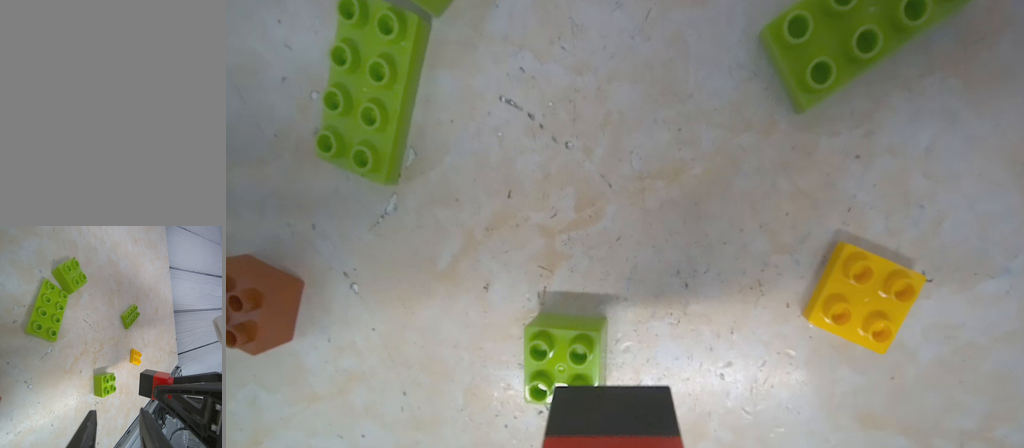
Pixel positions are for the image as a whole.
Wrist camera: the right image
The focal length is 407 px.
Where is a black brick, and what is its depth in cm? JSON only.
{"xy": [611, 408], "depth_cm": 9.6}
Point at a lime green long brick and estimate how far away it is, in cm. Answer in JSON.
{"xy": [375, 85], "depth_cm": 16.0}
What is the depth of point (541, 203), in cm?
17.4
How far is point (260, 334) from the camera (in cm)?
18.3
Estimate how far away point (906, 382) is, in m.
0.17
